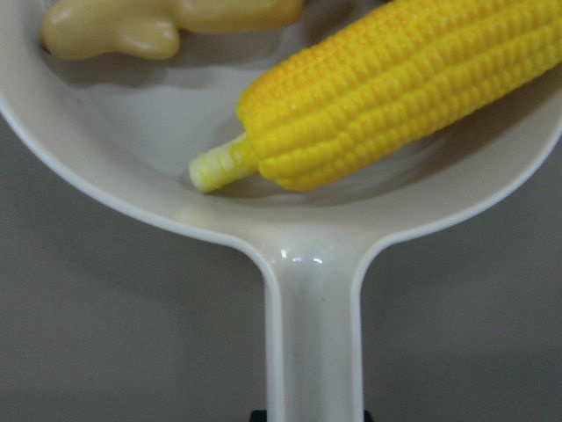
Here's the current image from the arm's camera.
The range from the camera to pixel (130, 84) is eighteen centimetres.
The depth of pixel (540, 255) exceeds that of pixel (53, 100) by six centimetres.
The distance separating pixel (130, 307) and pixel (130, 84) is roughly ten centimetres.
Along the camera's viewing axis, pixel (110, 256) is eighteen centimetres out.
